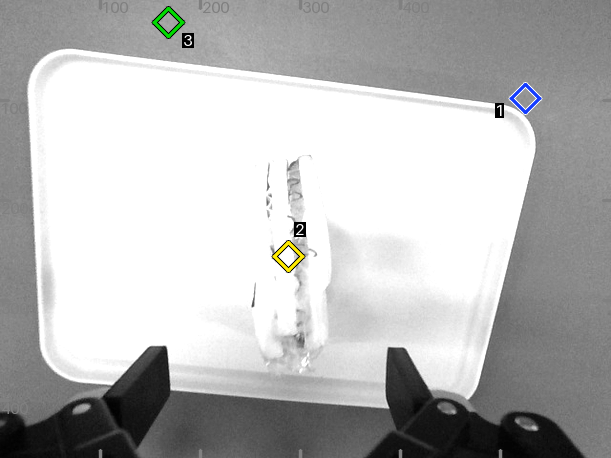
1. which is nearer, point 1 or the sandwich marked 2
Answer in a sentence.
Pretty sure it's the sandwich marked 2.
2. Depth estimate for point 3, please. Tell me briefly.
Depth: 10.4 inches.
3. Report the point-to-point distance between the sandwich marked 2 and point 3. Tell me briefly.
About 7.5 inches, straight-line.
